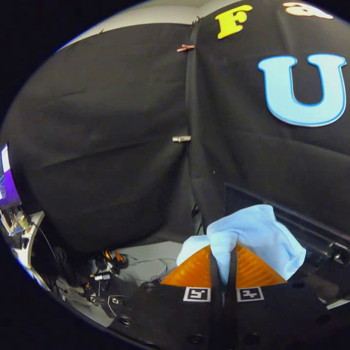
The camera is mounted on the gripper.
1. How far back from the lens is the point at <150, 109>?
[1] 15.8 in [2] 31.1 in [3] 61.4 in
[2] 31.1 in
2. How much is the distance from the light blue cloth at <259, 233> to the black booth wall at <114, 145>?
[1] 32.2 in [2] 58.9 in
[1] 32.2 in
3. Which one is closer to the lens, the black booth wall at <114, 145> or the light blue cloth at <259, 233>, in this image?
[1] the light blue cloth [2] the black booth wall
[1] the light blue cloth
